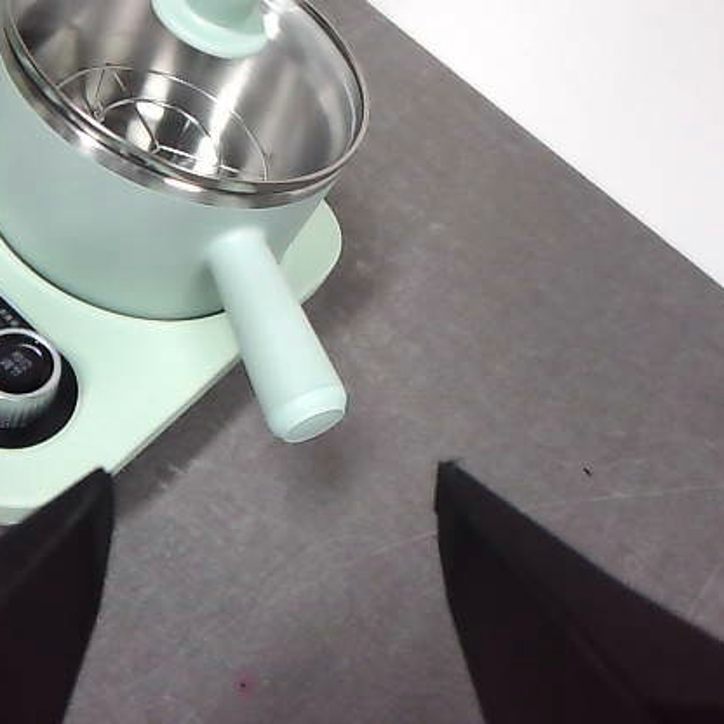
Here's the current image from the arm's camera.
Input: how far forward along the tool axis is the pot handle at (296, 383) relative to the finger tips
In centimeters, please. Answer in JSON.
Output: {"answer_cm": 15.0}
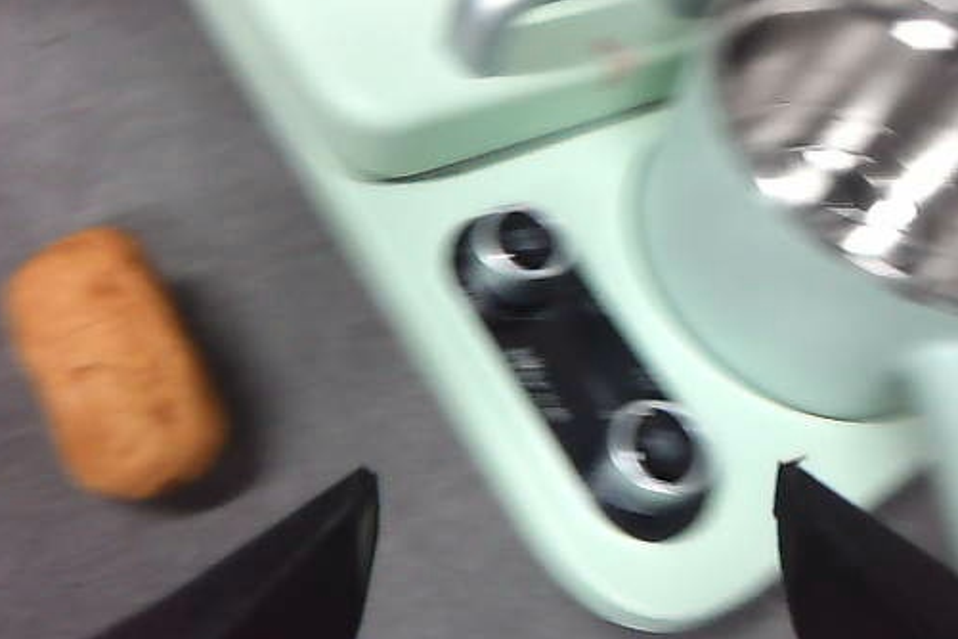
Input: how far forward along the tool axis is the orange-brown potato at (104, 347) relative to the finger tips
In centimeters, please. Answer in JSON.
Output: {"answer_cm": 14.3}
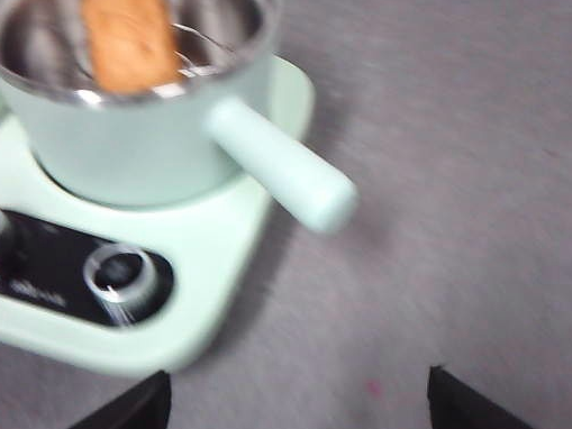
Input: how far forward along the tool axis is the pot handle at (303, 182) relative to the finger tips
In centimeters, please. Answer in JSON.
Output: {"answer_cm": 13.4}
